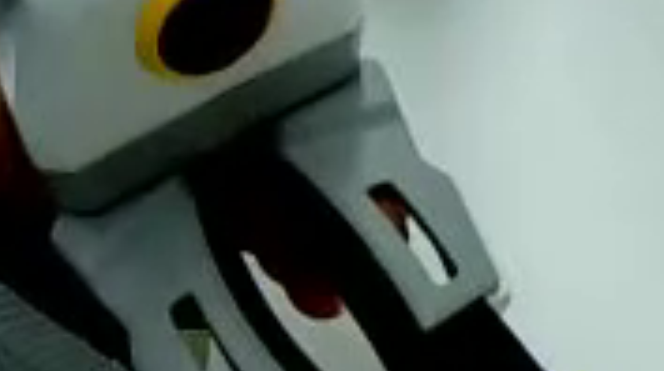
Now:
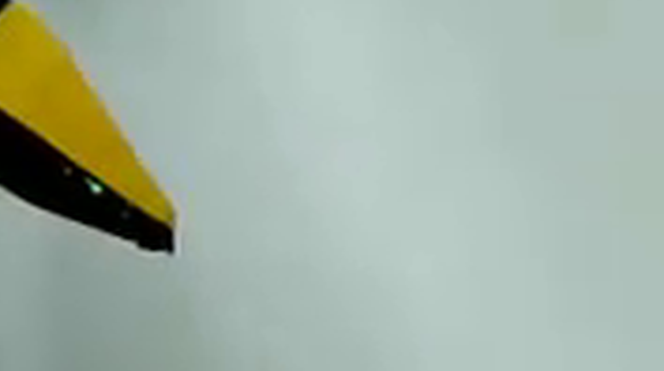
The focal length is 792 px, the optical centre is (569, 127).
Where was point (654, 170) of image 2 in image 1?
out of view
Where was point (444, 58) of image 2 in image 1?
out of view
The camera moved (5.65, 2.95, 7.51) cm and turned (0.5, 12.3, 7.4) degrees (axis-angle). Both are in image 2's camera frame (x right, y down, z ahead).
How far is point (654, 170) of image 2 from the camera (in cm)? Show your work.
Same point in image 1: out of view, so can't triangulate
Depth by eye ≈ 23.9 cm
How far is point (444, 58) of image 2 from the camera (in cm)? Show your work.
Same point in image 1: out of view, so can't triangulate
Depth by eye ≈ 27.8 cm
